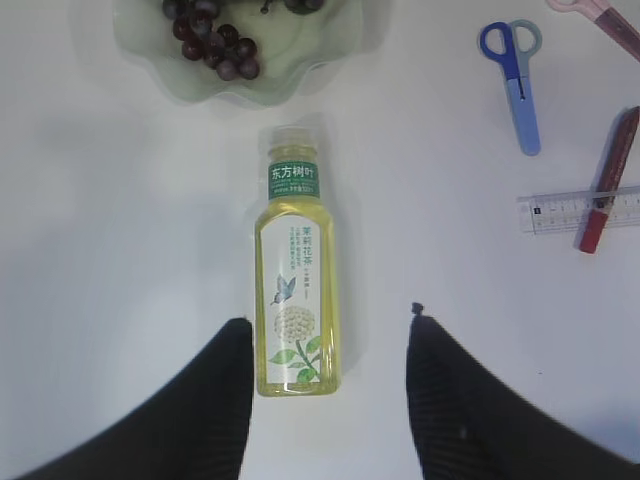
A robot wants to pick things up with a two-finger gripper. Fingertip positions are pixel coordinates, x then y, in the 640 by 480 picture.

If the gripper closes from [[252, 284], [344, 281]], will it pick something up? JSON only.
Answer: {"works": true}

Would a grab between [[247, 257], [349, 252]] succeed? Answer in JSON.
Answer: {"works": true}

